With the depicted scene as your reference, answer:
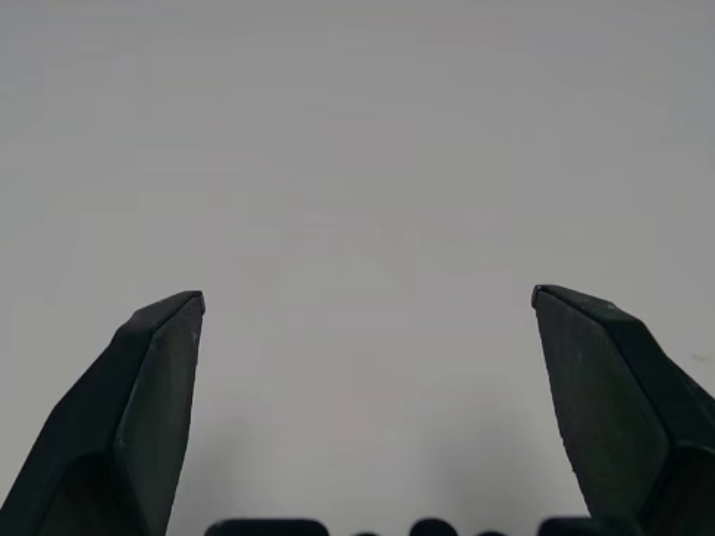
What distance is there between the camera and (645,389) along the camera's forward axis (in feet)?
0.29

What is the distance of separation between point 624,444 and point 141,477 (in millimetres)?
73

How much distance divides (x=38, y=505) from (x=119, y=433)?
0.042 feet

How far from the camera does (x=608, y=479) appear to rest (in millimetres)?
95

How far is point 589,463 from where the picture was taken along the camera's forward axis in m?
0.10

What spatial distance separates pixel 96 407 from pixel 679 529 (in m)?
0.08

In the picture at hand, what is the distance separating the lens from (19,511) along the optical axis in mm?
63

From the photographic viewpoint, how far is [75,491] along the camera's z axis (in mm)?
69

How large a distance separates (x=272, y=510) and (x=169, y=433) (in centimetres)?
8.0

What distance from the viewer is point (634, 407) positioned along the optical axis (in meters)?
0.09

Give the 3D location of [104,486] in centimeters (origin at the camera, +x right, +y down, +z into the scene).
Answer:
(-3.3, 2.9, 7.4)

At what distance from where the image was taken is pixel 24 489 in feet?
0.22

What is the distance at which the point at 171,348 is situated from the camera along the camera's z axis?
3.86 inches

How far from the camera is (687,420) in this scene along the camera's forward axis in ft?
0.28

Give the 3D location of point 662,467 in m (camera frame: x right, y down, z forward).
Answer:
(0.042, 0.028, 0.081)

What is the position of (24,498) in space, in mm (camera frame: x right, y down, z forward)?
(-39, 27, 64)
